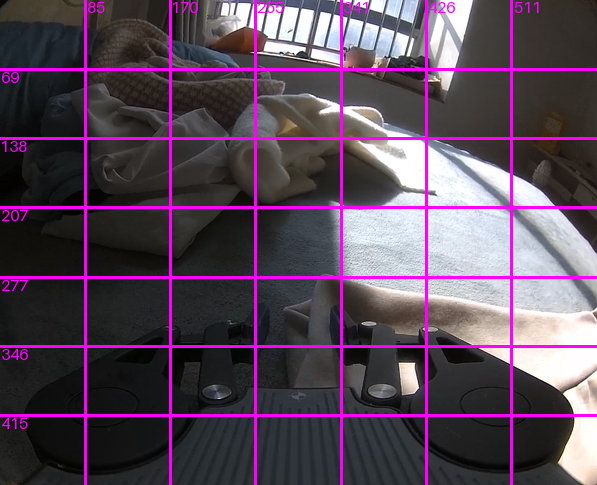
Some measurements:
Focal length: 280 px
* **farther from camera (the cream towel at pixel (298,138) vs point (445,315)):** The cream towel at pixel (298,138)
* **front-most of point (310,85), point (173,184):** Point (173,184)
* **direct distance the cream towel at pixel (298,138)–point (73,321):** 34.3 centimeters
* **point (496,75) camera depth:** 111.7 centimeters
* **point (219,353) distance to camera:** 8.0 centimeters
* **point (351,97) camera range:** 137.3 centimeters
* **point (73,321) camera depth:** 15.4 centimeters
